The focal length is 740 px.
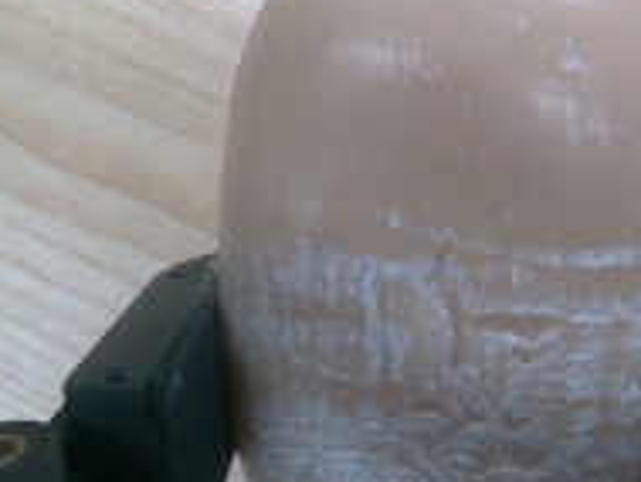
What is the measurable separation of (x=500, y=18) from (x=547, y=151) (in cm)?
1.2

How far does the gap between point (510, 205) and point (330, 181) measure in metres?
0.02

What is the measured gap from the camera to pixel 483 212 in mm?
66

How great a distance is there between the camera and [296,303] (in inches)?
2.87

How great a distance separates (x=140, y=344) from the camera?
2.97 inches

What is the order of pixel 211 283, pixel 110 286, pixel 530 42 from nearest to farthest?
pixel 530 42, pixel 211 283, pixel 110 286

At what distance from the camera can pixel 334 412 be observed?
0.241ft

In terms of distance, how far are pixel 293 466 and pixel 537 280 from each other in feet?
0.10

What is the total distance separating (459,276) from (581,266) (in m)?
0.01

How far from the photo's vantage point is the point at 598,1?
2.58 inches

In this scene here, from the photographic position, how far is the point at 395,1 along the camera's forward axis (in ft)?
0.22

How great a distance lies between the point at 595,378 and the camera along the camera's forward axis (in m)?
0.07

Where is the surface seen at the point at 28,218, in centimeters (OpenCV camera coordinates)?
(-7.1, -0.5, 19.4)

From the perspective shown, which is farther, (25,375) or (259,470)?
(25,375)

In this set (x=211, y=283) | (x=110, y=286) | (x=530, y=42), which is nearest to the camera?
(x=530, y=42)

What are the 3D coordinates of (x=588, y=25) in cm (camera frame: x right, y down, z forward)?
(2.4, -1.9, 6.5)

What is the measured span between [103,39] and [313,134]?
0.13 m

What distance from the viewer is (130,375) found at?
0.229 feet

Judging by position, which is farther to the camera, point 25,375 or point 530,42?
point 25,375

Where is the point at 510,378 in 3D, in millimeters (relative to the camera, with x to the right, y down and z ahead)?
(18, 13, 69)

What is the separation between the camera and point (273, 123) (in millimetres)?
73

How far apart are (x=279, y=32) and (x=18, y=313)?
15.0 centimetres

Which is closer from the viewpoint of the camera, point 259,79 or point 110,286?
point 259,79
